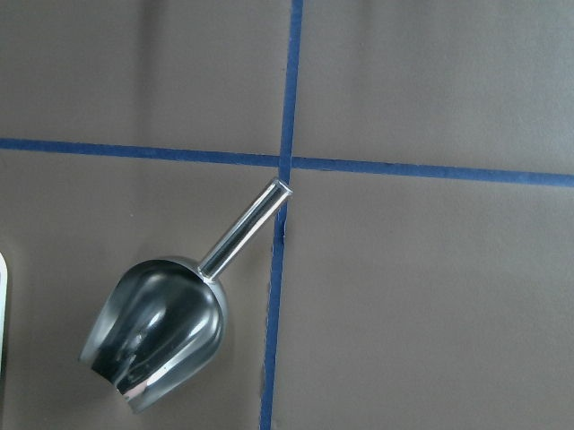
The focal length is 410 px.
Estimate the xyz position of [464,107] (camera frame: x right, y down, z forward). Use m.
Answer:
(0.150, -0.091, 0.353)

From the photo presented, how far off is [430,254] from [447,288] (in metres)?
0.032

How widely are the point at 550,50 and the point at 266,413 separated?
1.296 feet

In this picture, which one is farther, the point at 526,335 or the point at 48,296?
the point at 48,296

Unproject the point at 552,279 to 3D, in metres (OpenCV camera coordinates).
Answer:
(0.223, 0.056, 0.349)

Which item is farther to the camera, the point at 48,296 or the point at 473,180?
the point at 48,296

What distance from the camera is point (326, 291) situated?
361mm

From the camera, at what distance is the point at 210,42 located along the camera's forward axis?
366 millimetres

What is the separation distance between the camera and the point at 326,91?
36.0 cm

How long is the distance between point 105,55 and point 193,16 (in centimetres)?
8.7

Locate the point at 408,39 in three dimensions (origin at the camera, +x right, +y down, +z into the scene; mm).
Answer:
(103, -149, 355)

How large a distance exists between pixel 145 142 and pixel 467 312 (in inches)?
12.49

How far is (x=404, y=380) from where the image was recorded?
357mm

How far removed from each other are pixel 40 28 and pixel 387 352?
0.425 m

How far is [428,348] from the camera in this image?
356 mm

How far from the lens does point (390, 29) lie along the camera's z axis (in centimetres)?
35.6

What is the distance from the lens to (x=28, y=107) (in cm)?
37.7

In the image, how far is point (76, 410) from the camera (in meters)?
0.375

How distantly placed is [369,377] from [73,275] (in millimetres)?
278

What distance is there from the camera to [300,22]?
14.21 inches
